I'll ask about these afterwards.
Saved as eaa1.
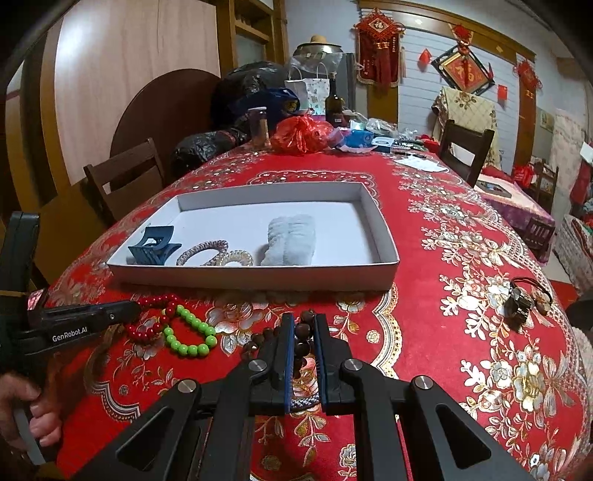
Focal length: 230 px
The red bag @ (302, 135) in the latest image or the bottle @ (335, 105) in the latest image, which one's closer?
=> Closer: the red bag
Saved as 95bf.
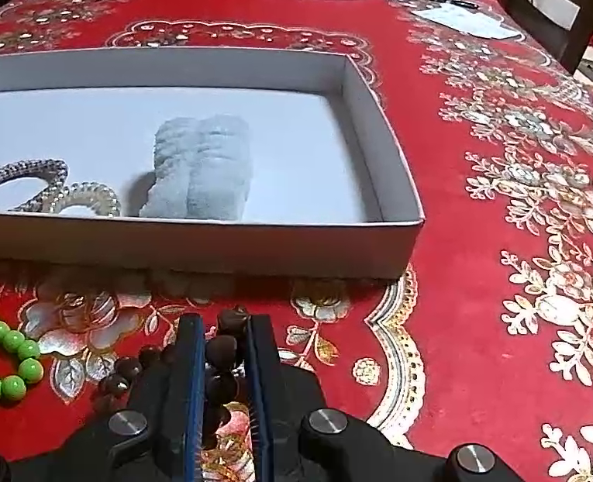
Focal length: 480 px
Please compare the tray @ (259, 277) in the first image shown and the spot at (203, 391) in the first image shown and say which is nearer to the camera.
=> The spot at (203, 391) in the first image shown is nearer.
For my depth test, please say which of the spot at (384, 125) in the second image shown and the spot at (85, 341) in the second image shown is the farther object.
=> That's the spot at (384, 125) in the second image shown.
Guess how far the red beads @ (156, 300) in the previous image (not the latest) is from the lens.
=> Around 20.5 centimeters.
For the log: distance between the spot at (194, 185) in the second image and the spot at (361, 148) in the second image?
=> Straight line: 13.9 centimeters.
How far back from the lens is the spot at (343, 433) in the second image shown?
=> It's about 7.9 centimeters away.
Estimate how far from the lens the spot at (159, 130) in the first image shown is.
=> I'd estimate 90.2 centimeters.
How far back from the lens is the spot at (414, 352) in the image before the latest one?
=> The depth is 15.1 centimeters.
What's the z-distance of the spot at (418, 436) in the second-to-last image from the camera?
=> Somewhere near 4.8 centimeters.
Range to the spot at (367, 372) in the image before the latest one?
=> That's 7.3 centimeters.
